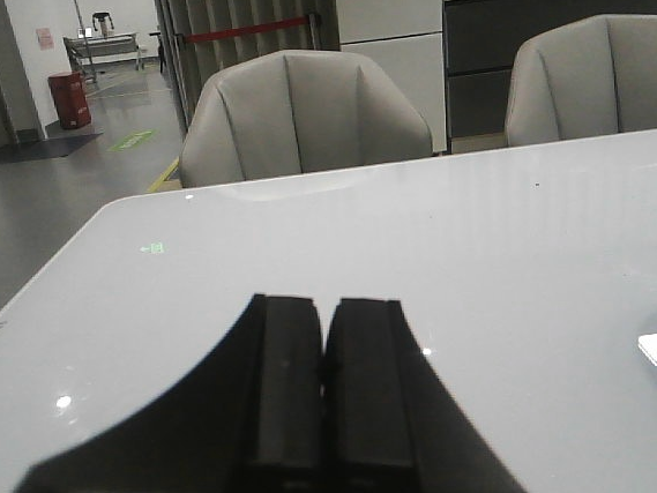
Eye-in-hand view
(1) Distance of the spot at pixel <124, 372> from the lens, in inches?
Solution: 18.5 in.
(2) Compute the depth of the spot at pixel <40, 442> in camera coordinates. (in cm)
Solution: 40.5 cm.
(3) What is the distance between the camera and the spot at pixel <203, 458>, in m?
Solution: 0.069 m.
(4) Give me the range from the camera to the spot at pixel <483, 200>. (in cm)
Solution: 72.9 cm.
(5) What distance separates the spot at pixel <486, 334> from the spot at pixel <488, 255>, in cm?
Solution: 14.4 cm.
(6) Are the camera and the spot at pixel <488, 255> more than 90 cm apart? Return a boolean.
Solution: False
